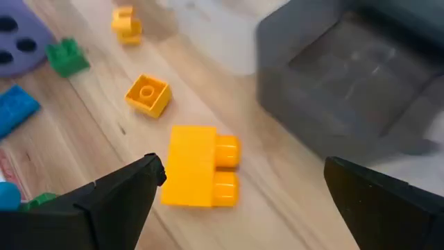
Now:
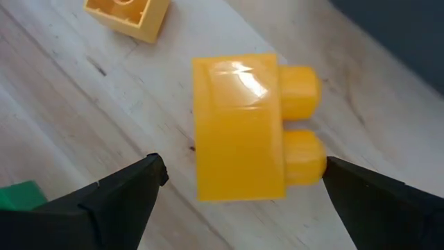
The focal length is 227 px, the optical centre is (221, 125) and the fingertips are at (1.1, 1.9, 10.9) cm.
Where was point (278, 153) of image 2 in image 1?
[209, 182]
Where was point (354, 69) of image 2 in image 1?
[274, 143]
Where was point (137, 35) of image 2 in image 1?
[148, 113]
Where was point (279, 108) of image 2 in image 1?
[213, 157]
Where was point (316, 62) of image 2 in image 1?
[251, 137]
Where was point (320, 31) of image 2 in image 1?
[254, 119]
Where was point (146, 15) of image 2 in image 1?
[155, 103]
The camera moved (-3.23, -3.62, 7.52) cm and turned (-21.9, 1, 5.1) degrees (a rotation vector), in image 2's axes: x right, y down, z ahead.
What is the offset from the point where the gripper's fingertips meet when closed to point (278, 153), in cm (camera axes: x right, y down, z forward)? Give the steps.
Match in image 1: (209, 182)
Lens distortion: small
Without the rotation = (209, 182) rotated by (21.9, -1, -5.1) degrees = (206, 95)
Disparity in x = 206 - 278 = -72 px
Pixels from centre = 206 - 221 = -15 px
Depth = (focal length * move right - pixels from centre * move ahead) / disparity = (227 * (-3.23) - (-15) * 7.52) / (-72) = (-733.21 - (-112.8)) / (-72) = -620.41 / (-72) = 8.6 cm
Right of the camera = (x - centre x) * depth / focal length = (278 - 221) * 8.6 / 227 = 2.2 cm
Down from the camera = (y - centre y) * depth / focal length = (153 - 125) * 8.6 / 227 = 1.1 cm
Offset = (right, down, depth) - fingertips = (2.2, 1.1, 8.6) - (1.1, 1.9, 10.9) = (1.1, -0.8, -2.3) cm
Between the fingers? maybe
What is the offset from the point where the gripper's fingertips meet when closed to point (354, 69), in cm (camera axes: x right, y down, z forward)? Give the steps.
Match in image 1: (274, 143)
Lens distortion: small
Without the rotation = (274, 143) rotated by (21.9, -1, -5.1) degrees = (270, 49)
Disparity in x = 270 - 354 = -84 px
Pixels from centre = 270 - 221 = 49 px
Depth = (focal length * move right - pixels from centre * move ahead) / disparity = (227 * (-3.23) - 49 * 7.52) / (-84) = (-733.21 - 368.48) / (-84) = -1101.69 / (-84) = 13.1 cm
Right of the camera = (x - centre x) * depth / focal length = (354 - 221) * 13.1 / 227 = 7.7 cm
Down from the camera = (y - centre y) * depth / focal length = (69 - 125) * 13.1 / 227 = -3.2 cm
Offset = (right, down, depth) - fingertips = (7.7, -3.2, 13.1) - (1.1, 1.9, 10.9) = (6.6, -5.1, 2.2) cm
Between the fingers? no
